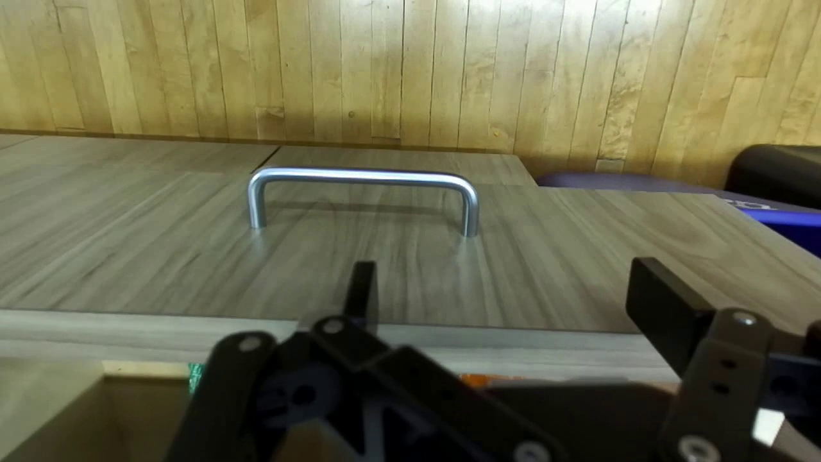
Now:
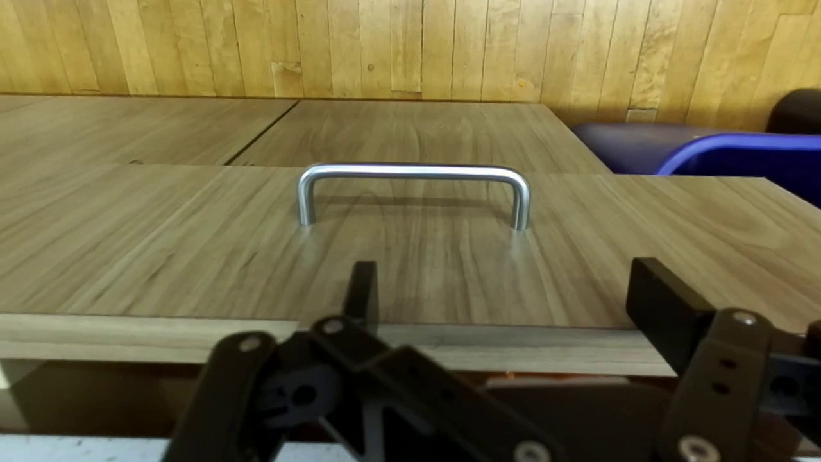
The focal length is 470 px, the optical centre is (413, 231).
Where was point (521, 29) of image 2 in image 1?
[496, 83]
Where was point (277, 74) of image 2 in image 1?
[260, 118]
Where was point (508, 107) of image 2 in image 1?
[482, 157]
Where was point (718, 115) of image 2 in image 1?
[681, 167]
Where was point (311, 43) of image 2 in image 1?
[294, 90]
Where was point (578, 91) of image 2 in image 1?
[550, 141]
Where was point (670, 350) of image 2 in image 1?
on the gripper
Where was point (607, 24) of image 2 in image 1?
[576, 80]
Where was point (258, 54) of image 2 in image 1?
[242, 99]
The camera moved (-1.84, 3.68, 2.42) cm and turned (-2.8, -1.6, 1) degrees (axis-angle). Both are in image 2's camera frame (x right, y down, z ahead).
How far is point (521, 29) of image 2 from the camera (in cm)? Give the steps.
Same point in image 1: (496, 83)
Lens distortion: small
Without the rotation = (496, 83) rotated by (2.8, 1.6, -1) degrees = (508, 55)
Parallax in y = 55 − 29 = 26 px
Pixels from centre = 55 − 231 = -176 px
Depth = (focal length × move down − pixels from centre × move ahead) / parallax = (470 × 3.68 − (-176) × 2.42) / 26 = (1729.6 − (-425.92)) / 26 = 2155.52 / 26 = 82.9 cm
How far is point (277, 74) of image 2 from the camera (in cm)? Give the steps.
Same point in image 1: (260, 118)
Lens distortion: small
Without the rotation = (260, 118) rotated by (2.8, 1.6, -1) degrees = (270, 97)
Parallax in y = 97 − 74 = 23 px
Pixels from centre = 97 − 231 = -134 px
Depth = (focal length × move down − pixels from centre × move ahead) / parallax = (470 × 3.68 − (-134) × 2.42) / 23 = (1729.6 − (-324.28)) / 23 = 2053.88 / 23 = 89.3 cm
